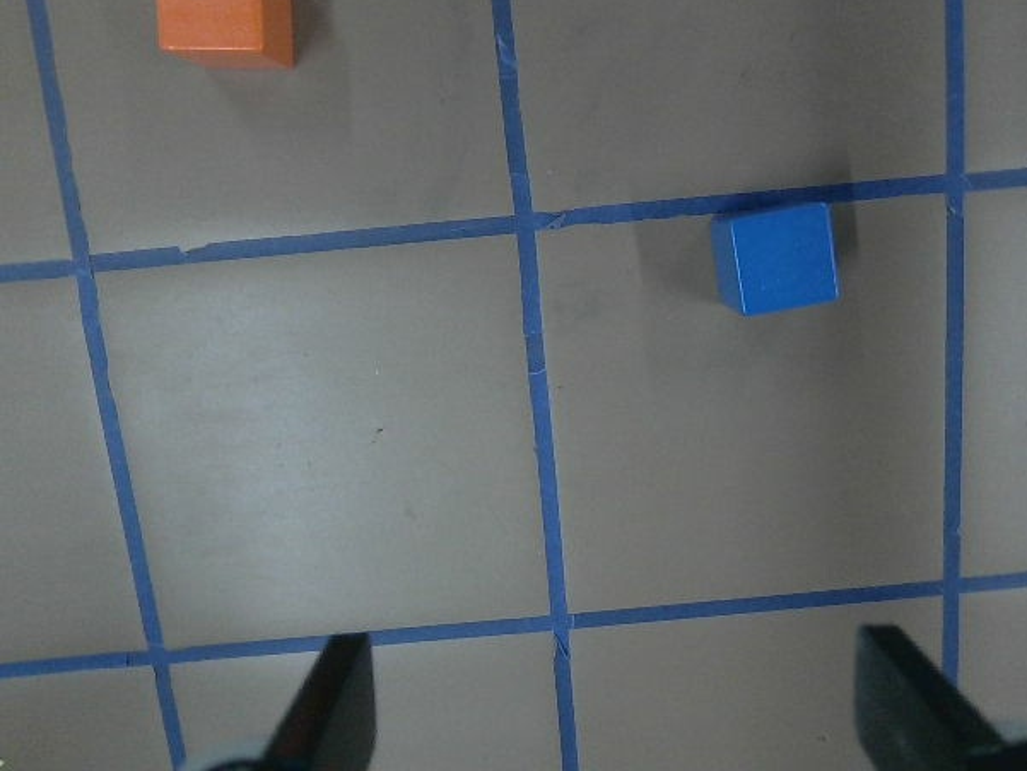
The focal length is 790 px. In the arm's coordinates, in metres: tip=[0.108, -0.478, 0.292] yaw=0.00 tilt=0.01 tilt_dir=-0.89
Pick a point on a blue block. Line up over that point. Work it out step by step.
Blue block: pixel (776, 253)
Spot straight below the gripper: (568, 399)
Offset right in the picture ≈ 0.103 m
Offset up in the picture ≈ 0.080 m
Picture right, in the arm's axes = (cos(yaw), sin(yaw)) = (cos(0.00), sin(0.00)) = (1.000, 0.000)
Picture up, in the arm's axes = (-sin(yaw), cos(yaw)) = (0.000, 1.000)
Move = offset right * picture right + offset up * picture up = 0.103 * (1.000, 0.000) + 0.080 * (0.000, 1.000) = (0.103, 0.080) m
Goal = tip + move = (0.108, -0.478) + (0.103, 0.080) = (0.211, -0.398) m
Length of the move = sqrt(0.103^2 + 0.080^2) = 0.130 m
Lined up before the move (within 0.02 m)? 0.130 >= 0.02, so no
